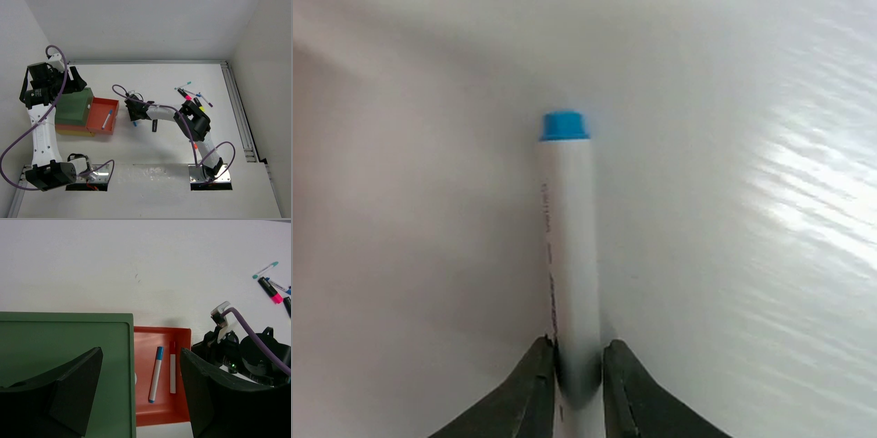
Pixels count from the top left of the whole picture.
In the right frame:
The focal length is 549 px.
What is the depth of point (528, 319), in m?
0.151
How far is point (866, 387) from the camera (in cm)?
13.9
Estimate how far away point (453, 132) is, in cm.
14.3
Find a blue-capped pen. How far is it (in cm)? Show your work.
Position in the image: (576, 266)
Opposite edges: (553, 334), (601, 330)
Apparent size = √((601 - 553)² + (334 - 330)²) = 48 px
True size ≈ 1.2 cm
Depth = focal length × true size / apparent size = 549 × 1.2 / 48 = 13.7 cm
